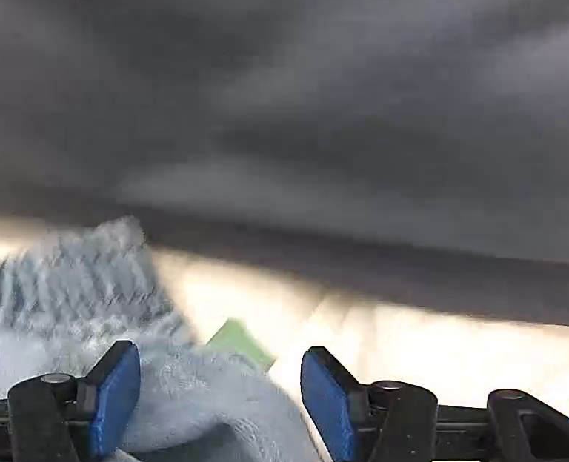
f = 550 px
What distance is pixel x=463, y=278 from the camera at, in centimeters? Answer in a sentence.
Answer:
Pixel x=463, y=278 has a depth from the camera of 16.7 centimeters.
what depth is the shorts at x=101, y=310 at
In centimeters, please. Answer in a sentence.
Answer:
Relative to the camera, the shorts at x=101, y=310 sits at a depth of 14.0 centimeters.
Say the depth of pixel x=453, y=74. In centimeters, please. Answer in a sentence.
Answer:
Pixel x=453, y=74 is at a depth of 12.1 centimeters.
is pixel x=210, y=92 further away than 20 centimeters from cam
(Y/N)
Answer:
N
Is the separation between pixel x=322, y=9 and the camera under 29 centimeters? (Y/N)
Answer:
Y
